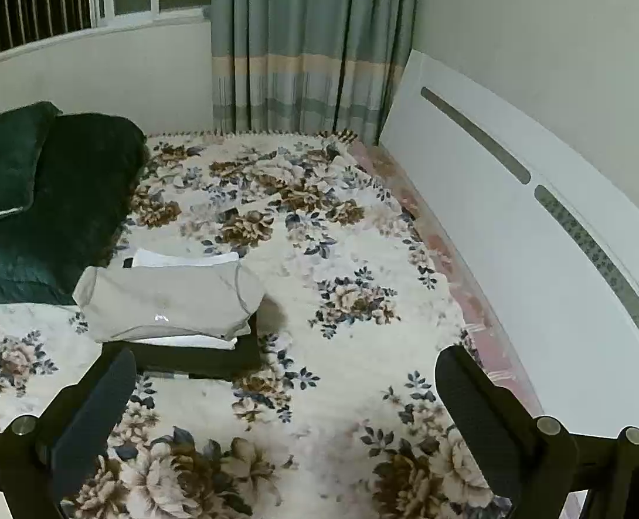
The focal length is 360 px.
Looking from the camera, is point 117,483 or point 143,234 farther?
point 143,234

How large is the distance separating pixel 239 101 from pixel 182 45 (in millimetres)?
391

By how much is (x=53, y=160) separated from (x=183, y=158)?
51.0 cm

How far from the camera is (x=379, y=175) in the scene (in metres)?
1.361

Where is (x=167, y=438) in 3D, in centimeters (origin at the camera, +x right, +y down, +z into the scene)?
(-28.5, 35.1, 59.2)

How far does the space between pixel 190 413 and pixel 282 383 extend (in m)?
0.202

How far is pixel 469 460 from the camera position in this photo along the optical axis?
0.616 metres

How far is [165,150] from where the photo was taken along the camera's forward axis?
1.301 meters

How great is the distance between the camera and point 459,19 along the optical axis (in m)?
1.038

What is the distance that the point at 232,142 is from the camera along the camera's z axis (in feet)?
4.604

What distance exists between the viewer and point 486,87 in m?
0.985

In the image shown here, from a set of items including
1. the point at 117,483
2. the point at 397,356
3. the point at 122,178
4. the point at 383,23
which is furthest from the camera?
the point at 383,23

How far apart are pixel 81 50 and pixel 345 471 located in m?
1.930

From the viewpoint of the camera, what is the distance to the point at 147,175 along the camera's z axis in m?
1.174

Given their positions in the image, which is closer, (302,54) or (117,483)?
(117,483)

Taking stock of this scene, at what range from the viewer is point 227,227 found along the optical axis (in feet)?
3.377

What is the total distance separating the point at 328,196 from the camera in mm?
1195

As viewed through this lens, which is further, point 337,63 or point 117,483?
point 337,63

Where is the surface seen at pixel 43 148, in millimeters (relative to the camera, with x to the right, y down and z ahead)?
(-933, -371, 918)

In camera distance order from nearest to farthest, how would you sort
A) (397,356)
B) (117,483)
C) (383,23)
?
(117,483), (397,356), (383,23)

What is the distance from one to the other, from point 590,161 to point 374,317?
0.656 metres

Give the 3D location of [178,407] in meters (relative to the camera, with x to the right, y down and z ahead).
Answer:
(-0.279, 0.304, 0.648)

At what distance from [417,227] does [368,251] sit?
0.831 feet
